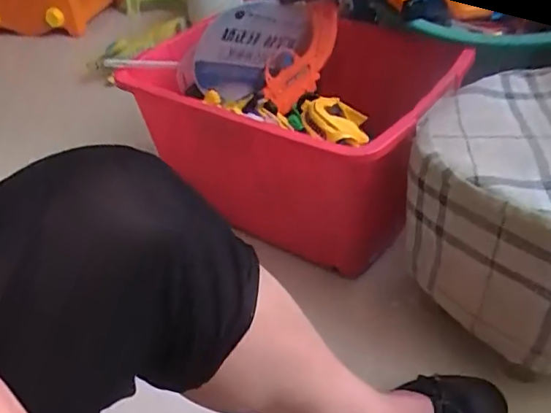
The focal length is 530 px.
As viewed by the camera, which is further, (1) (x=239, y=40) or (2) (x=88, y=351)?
(1) (x=239, y=40)

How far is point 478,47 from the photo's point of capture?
0.71m

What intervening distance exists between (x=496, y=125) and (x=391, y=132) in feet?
0.38

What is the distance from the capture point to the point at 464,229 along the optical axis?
1.788ft

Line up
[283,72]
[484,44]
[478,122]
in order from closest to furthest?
[478,122] → [484,44] → [283,72]

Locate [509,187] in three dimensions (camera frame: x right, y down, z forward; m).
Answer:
(0.217, -0.018, 0.494)

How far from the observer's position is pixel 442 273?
0.61 m

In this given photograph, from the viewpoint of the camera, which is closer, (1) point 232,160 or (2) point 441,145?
(2) point 441,145

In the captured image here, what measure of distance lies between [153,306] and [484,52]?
22.81 inches

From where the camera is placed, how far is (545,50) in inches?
28.47

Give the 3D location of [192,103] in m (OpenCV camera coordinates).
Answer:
(-0.114, -0.141, 0.735)

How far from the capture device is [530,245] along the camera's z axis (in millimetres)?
493

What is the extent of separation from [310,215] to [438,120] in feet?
0.83

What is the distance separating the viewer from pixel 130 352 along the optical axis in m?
0.37

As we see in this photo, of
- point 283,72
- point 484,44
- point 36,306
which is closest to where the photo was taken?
point 36,306

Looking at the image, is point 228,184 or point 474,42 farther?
point 228,184

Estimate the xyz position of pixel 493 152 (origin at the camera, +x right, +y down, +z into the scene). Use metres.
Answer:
(0.227, -0.057, 0.555)

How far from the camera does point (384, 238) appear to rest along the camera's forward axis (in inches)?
29.58

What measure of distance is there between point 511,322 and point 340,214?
0.26 meters

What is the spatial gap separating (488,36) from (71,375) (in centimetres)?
63.2

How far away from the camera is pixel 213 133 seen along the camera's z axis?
748 millimetres

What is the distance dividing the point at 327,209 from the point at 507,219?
0.29m

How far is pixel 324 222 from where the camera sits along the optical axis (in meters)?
0.78
